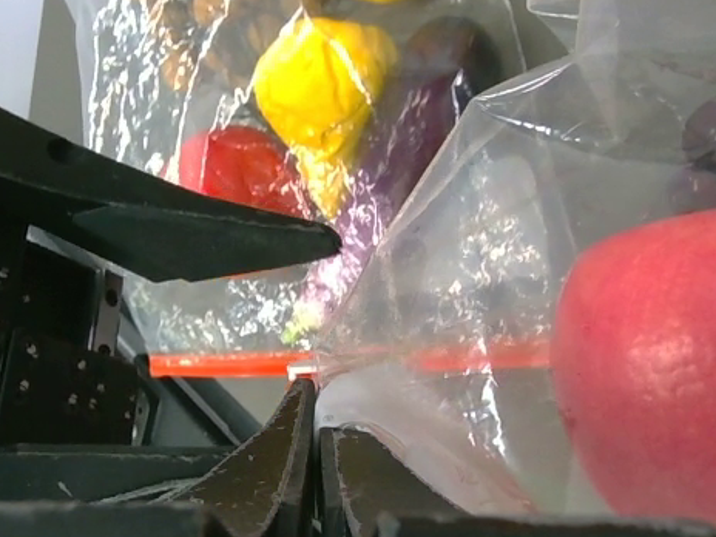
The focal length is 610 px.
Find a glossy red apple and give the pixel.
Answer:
(705, 378)

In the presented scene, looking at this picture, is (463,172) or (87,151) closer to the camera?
(87,151)

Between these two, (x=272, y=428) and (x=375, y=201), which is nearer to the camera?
(x=272, y=428)

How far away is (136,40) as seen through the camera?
29.6cm

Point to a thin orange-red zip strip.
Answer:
[457, 354]

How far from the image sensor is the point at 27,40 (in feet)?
2.126

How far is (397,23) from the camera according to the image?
265 millimetres

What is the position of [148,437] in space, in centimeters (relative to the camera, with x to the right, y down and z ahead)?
(-16.0, 12.9, 44.8)

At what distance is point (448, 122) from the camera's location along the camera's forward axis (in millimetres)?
235

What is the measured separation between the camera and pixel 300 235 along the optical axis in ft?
0.584

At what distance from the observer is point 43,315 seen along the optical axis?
190mm

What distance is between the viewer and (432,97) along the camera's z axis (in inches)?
9.33

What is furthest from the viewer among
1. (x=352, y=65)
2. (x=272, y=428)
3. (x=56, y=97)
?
(x=56, y=97)

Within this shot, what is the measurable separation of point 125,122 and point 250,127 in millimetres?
65

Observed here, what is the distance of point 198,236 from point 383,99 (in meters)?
0.116

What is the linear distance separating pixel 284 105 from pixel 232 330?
0.131 metres

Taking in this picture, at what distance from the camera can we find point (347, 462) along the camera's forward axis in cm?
9.0

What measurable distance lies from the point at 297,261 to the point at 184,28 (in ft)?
0.518

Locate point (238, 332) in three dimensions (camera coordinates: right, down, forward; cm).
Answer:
(-6.7, 3.6, 33.3)
